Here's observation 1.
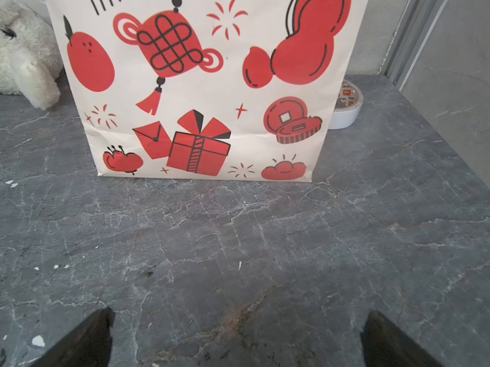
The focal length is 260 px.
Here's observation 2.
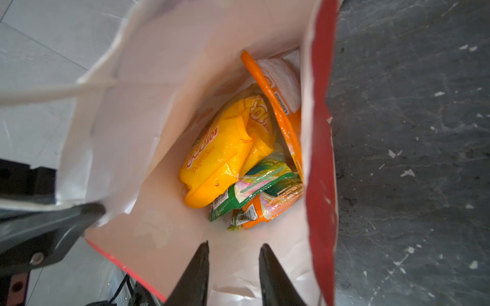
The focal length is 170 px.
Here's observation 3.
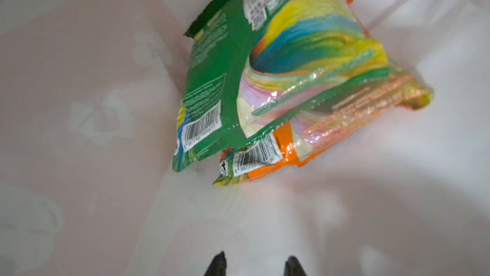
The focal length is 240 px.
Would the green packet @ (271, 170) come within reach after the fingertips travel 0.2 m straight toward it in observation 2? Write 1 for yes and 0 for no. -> 1
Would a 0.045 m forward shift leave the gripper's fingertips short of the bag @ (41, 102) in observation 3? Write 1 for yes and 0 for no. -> 1
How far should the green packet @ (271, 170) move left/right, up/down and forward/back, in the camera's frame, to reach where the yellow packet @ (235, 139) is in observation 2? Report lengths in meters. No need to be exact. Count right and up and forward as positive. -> (-0.04, 0.03, -0.02)
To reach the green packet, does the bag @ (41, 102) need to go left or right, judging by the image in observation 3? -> right
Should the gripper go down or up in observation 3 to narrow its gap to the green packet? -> up
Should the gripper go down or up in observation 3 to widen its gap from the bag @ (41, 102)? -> down
